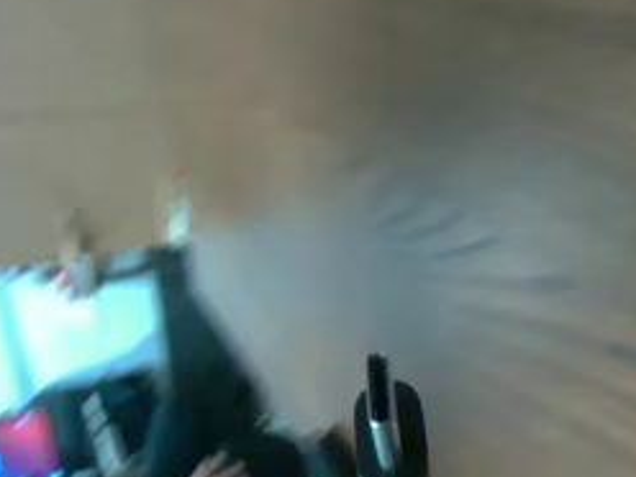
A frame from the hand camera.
From the camera's viewpoint, the farther of pixel (234, 324) and pixel (47, 8) is pixel (47, 8).
The real-world distance between pixel (32, 134) and pixel (47, 8) is approximately 12 centimetres.
Pixel (609, 319) and pixel (224, 244) are 44 centimetres apart.
Comparing how far pixel (32, 134) and pixel (224, 244) are from the camera, the nearer is pixel (224, 244).
Relative to the camera, pixel (601, 185) sits at a depth of 24 centimetres.
